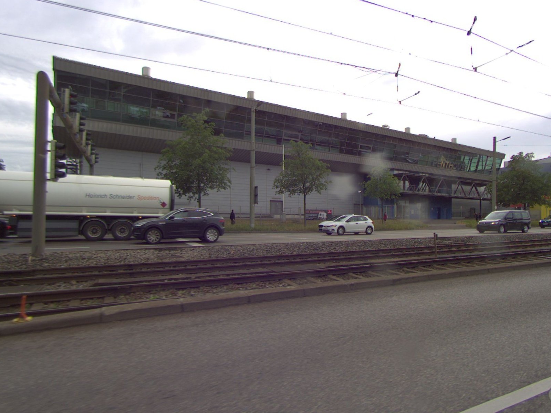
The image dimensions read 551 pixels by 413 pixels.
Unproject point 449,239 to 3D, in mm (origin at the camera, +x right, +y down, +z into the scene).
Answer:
(8877, 1630, 17088)

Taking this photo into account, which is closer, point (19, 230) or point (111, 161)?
point (19, 230)

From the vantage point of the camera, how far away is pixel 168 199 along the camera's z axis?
19.1 metres

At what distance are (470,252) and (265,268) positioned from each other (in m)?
8.42

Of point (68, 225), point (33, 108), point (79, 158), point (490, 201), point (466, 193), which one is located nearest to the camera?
point (33, 108)

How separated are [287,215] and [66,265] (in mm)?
42352

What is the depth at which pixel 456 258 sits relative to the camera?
11.3 meters

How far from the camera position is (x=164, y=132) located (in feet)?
132

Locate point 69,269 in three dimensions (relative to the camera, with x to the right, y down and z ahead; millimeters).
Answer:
(-5587, 1649, 9270)

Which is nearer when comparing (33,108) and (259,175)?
(33,108)

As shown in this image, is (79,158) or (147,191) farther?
(79,158)

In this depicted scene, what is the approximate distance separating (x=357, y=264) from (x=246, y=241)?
6.63 meters

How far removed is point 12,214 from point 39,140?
29.7 ft

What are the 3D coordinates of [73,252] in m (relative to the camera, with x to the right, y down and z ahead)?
(-6.34, 1.39, 10.72)

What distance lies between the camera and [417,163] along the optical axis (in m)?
65.1

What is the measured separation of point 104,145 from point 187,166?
17818 mm

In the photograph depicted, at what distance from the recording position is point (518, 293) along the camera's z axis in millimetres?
5924

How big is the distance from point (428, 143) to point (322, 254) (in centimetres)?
6133

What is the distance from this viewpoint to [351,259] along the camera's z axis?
11.1 meters

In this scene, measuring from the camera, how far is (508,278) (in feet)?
23.7

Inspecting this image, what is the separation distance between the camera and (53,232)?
16.8m

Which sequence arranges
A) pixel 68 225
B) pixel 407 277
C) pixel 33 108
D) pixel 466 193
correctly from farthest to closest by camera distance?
pixel 466 193 > pixel 68 225 > pixel 33 108 > pixel 407 277

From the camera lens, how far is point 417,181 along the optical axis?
66108mm
